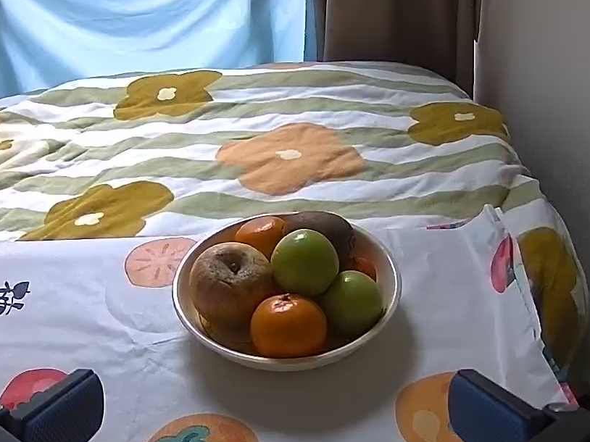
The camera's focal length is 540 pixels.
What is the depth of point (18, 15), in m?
1.60
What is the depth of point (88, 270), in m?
0.56
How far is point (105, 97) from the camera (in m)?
1.40
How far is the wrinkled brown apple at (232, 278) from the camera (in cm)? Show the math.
Real size ≈ 7.2 cm
Edge pixels: (199, 313), (260, 251)
Apparent size = √((260 - 199)² + (313 - 251)²) = 87 px
Depth = focal length · real size / apparent size = 540 · 7.2 / 87 = 44.7 cm
